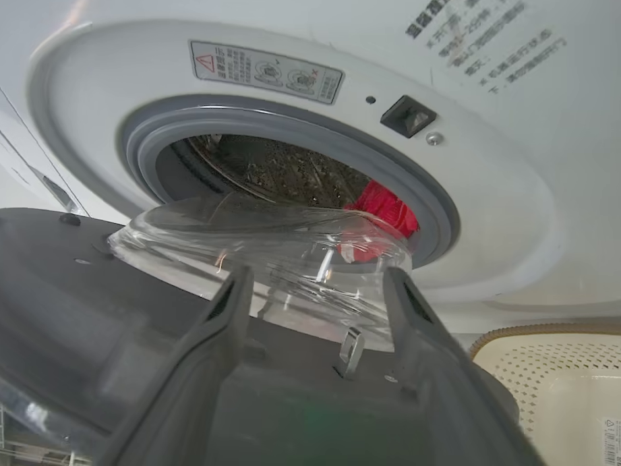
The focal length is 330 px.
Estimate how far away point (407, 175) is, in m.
0.222
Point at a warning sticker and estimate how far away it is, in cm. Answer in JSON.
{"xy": [267, 71], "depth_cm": 16.9}
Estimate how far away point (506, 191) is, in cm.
21.4
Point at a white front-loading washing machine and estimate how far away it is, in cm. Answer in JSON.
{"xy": [551, 150], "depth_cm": 14.8}
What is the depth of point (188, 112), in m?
0.211
